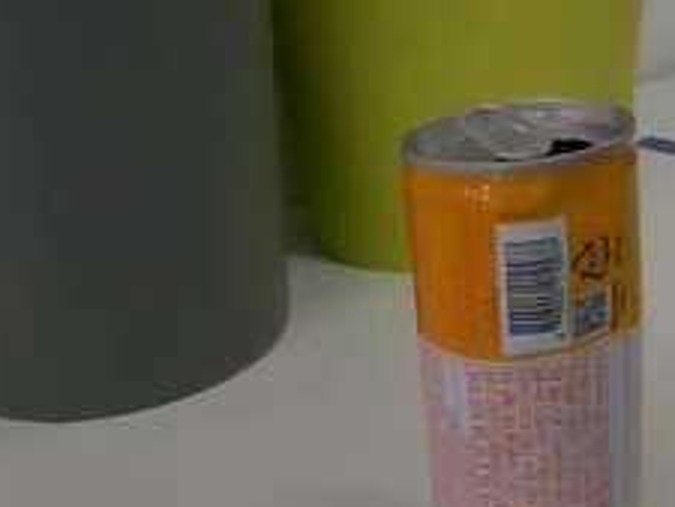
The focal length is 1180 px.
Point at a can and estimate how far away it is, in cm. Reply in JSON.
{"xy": [529, 379], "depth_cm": 26.5}
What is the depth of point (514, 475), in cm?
27.7
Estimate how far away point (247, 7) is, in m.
0.438
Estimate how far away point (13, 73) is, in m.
0.400
